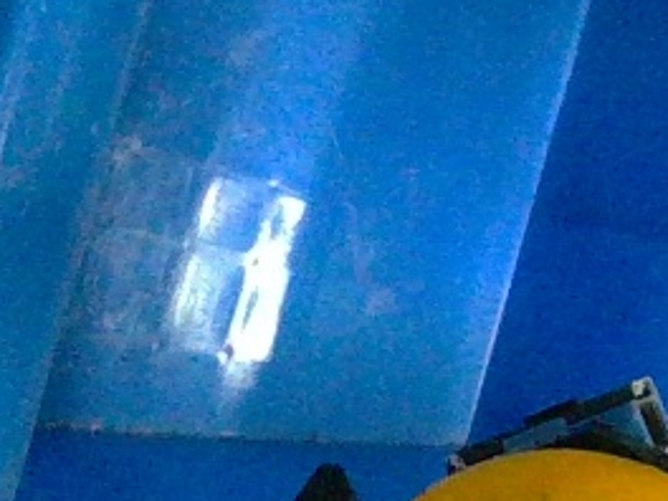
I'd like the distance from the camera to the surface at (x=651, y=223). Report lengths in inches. 17.0 in
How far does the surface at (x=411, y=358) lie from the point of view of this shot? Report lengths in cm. 43.3 cm
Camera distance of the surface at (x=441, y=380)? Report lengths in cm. 44.8 cm
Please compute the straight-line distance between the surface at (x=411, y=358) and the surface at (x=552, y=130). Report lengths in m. 0.129 m
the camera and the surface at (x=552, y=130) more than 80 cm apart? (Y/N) N
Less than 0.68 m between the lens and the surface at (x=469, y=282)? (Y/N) Y
